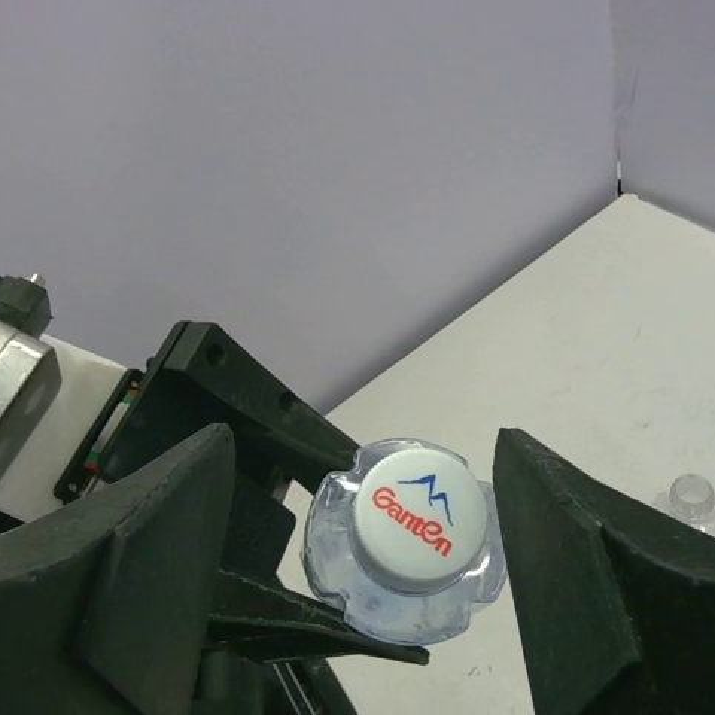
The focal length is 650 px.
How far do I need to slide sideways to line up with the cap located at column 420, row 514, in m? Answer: right by 0.013 m
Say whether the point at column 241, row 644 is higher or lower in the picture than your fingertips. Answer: lower
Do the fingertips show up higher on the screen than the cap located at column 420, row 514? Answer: yes
